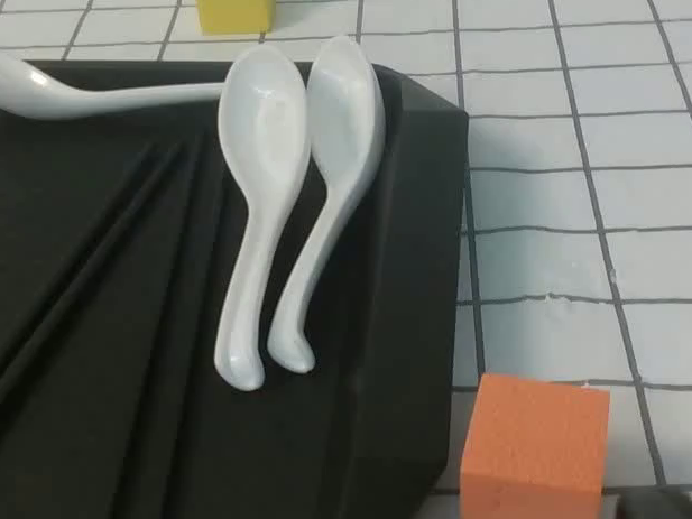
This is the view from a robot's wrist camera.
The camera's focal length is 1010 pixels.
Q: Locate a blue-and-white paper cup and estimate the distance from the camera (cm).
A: not in the image
Q: Compute the depth of the point at (x=68, y=508) in camera coordinates. I need it in cm.
A: 28.0
Q: the orange cube @ (x=531, y=471) further than 54 cm from cam
A: no
